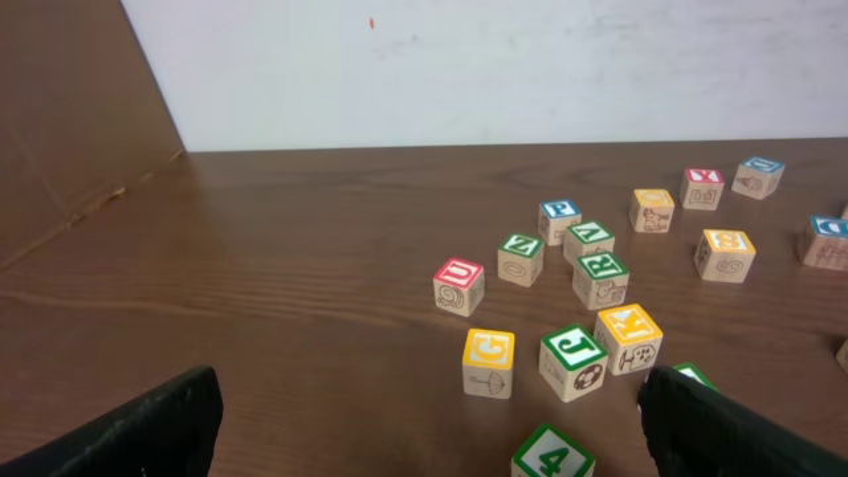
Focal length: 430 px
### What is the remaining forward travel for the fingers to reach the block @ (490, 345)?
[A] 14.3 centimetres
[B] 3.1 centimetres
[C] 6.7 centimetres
A

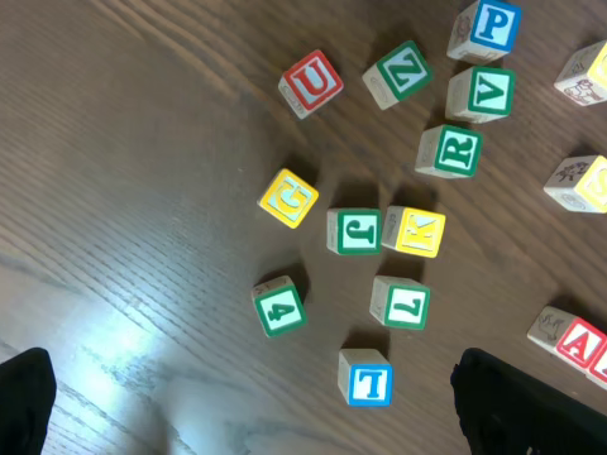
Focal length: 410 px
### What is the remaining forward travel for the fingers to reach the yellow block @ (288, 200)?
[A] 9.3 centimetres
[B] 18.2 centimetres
B

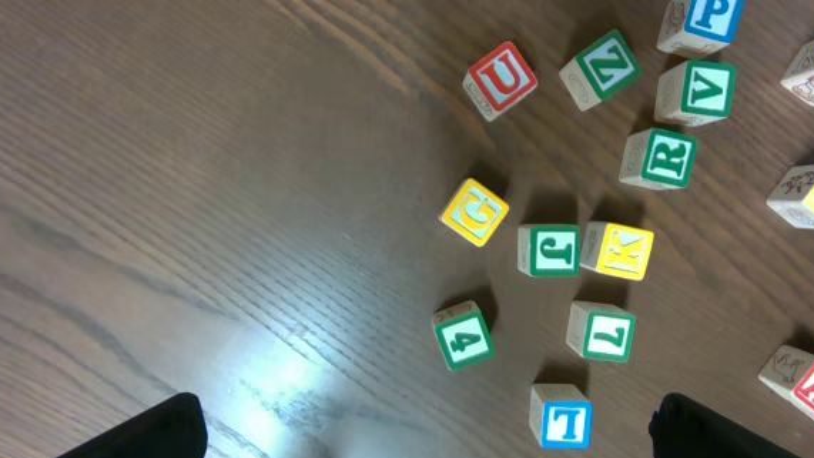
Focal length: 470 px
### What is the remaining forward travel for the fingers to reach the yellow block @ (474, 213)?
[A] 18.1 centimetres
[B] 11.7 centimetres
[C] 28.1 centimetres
A

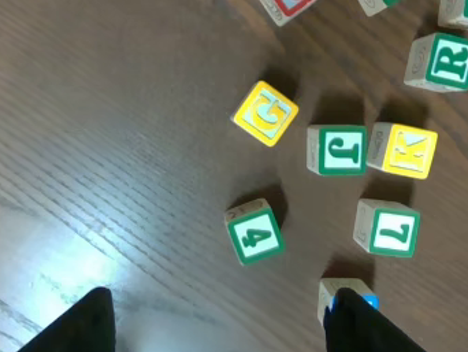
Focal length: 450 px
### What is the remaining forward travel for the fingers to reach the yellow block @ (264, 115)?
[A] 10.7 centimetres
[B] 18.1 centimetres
B

